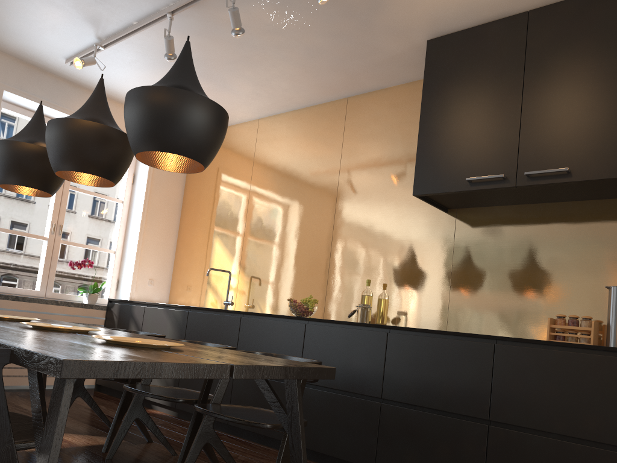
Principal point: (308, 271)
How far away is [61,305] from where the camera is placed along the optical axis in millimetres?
4827

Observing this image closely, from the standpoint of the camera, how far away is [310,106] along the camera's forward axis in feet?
15.7

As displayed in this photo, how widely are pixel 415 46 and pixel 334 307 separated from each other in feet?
6.53

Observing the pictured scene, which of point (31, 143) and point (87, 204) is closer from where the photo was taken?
point (31, 143)

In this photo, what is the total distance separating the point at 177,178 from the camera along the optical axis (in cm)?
576

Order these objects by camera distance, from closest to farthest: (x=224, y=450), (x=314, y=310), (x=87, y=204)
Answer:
(x=224, y=450)
(x=314, y=310)
(x=87, y=204)

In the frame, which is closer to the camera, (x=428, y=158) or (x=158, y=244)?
(x=428, y=158)

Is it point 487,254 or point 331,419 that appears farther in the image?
point 487,254

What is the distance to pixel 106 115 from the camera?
101 inches

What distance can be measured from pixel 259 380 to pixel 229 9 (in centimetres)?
222

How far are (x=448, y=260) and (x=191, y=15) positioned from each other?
94.3 inches

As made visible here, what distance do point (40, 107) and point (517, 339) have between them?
292cm

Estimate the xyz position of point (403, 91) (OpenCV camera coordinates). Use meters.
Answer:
(0.74, -1.40, 4.15)

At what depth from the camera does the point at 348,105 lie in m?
4.49

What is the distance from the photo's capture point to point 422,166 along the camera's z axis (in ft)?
11.1

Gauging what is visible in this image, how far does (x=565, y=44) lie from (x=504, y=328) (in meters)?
1.68

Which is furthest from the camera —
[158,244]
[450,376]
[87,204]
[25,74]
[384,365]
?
[87,204]

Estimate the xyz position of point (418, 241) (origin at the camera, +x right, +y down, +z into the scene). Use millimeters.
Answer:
(796, -218, 3858)

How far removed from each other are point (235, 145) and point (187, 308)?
1.89 m

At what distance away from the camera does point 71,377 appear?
129 centimetres

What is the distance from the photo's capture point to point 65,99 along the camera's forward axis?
15.8ft

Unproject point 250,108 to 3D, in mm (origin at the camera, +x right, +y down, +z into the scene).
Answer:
(-543, -1524, 4973)

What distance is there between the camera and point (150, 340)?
2260mm
